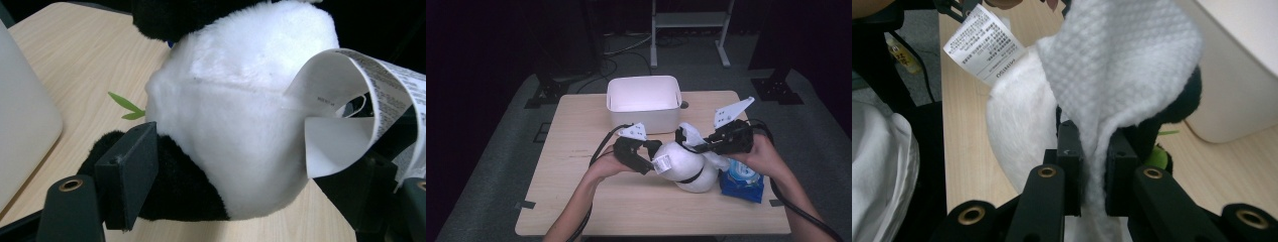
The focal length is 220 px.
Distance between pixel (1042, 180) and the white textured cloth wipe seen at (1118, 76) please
5.5 cm
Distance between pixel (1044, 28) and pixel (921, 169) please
35.3 cm
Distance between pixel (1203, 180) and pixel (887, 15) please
57.4 cm
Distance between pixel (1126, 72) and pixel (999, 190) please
25.1 cm
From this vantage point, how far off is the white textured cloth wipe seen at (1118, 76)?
9.3 cm
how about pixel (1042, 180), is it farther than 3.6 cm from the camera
yep
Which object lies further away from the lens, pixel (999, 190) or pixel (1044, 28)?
pixel (1044, 28)
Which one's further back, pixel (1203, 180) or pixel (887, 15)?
pixel (887, 15)
